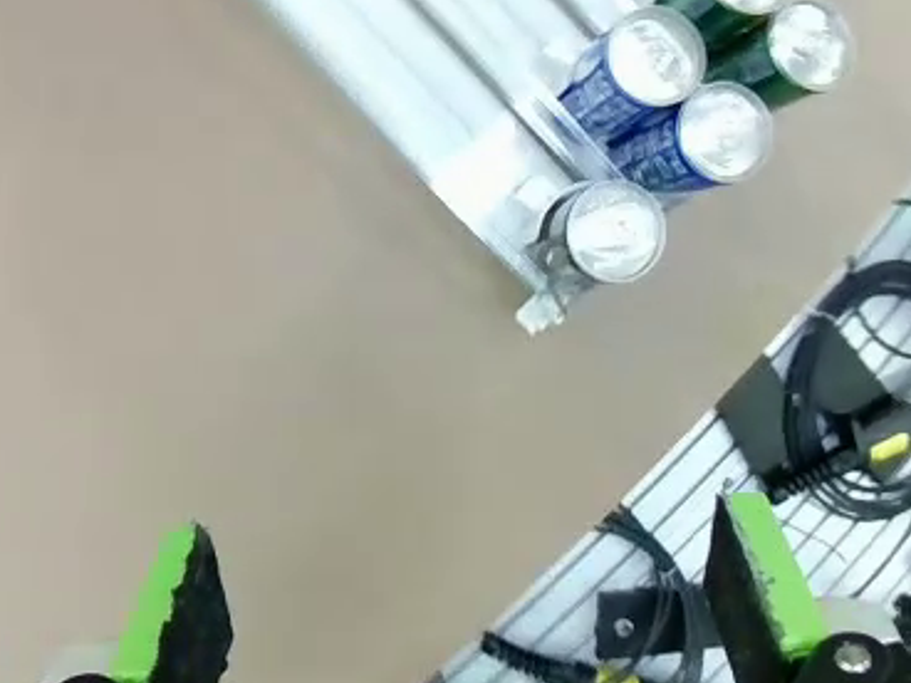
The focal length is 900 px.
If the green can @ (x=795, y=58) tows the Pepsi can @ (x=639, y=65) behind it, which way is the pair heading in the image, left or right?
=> right
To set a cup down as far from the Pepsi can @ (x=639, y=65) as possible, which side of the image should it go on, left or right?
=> left
